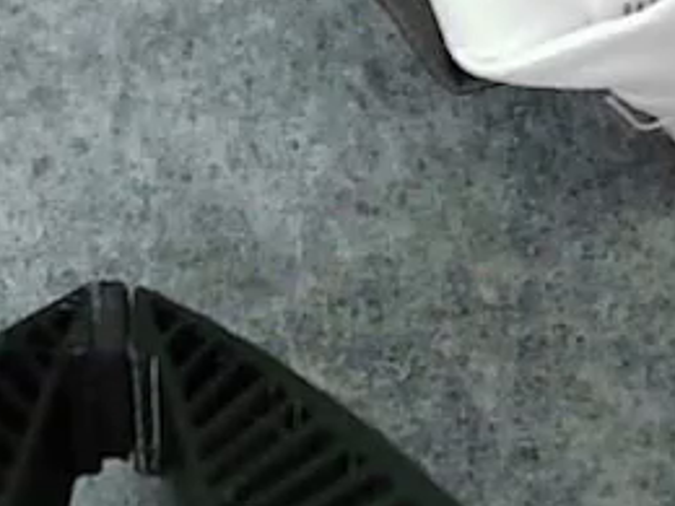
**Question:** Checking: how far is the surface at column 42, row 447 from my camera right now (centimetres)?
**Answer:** Looks like 10.1 cm.

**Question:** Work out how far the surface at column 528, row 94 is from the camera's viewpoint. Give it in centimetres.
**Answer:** 13.7 cm from the camera.

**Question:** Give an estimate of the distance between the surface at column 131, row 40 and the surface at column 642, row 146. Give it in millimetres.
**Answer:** My estimate is 59 mm.

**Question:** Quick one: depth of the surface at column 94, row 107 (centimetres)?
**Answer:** It's about 13.4 cm away.

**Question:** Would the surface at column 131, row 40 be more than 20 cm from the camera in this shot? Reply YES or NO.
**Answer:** NO

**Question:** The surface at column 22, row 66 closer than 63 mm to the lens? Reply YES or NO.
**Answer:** NO

